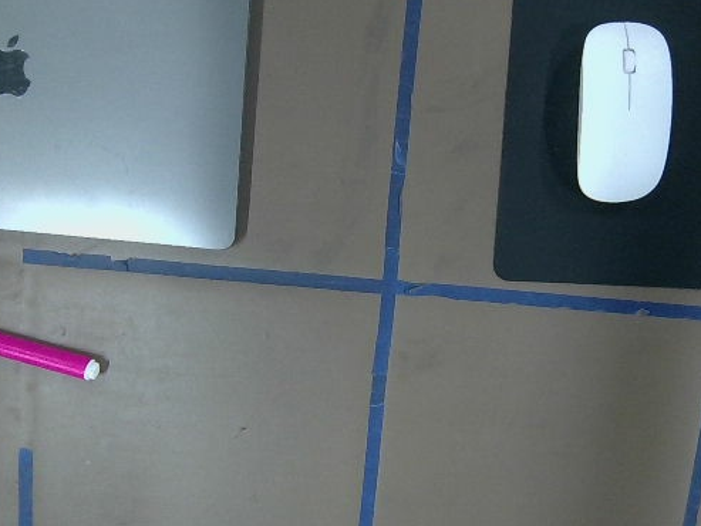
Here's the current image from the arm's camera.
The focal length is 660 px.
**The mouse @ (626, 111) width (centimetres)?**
5.9 cm

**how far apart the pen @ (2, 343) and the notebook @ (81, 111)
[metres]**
0.165 m

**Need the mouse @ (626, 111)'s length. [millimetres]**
114 mm

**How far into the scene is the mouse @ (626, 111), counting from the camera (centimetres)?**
41.8 cm

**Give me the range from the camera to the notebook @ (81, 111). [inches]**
17.0 in

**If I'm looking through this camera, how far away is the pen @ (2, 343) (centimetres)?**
44.9 cm

